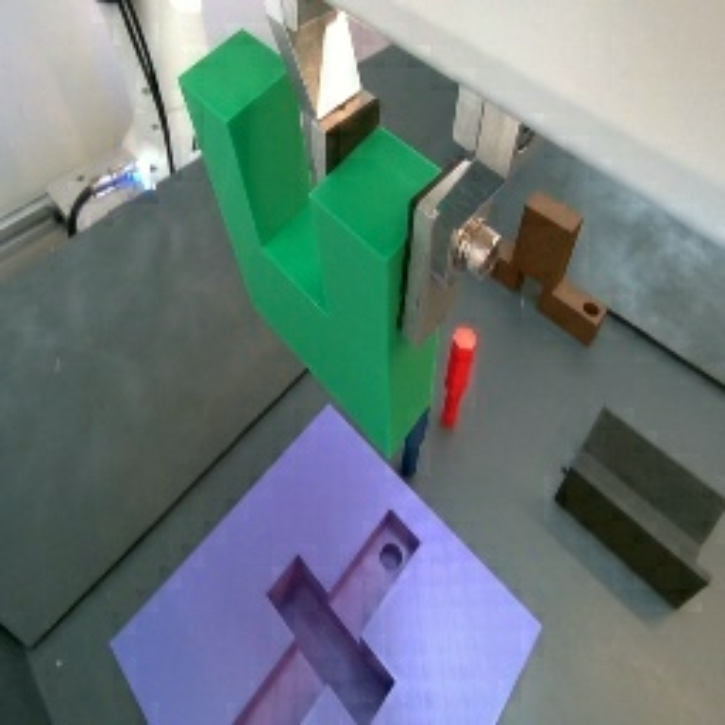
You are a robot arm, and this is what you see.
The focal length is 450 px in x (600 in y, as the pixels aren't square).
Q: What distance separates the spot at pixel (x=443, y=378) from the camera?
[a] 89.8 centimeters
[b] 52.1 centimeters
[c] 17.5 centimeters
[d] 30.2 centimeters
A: [b] 52.1 centimeters
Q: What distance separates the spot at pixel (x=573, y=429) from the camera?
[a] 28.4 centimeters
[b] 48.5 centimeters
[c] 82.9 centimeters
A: [b] 48.5 centimeters
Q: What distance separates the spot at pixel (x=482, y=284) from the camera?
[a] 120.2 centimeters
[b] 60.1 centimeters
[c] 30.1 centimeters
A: [b] 60.1 centimeters
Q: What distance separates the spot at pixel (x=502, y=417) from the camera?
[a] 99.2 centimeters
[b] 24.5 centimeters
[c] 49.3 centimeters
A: [c] 49.3 centimeters
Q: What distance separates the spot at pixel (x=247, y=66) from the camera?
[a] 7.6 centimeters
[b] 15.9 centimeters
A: [b] 15.9 centimeters
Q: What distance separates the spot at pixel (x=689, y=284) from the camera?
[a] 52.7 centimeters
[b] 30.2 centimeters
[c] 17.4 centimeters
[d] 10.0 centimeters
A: [a] 52.7 centimeters
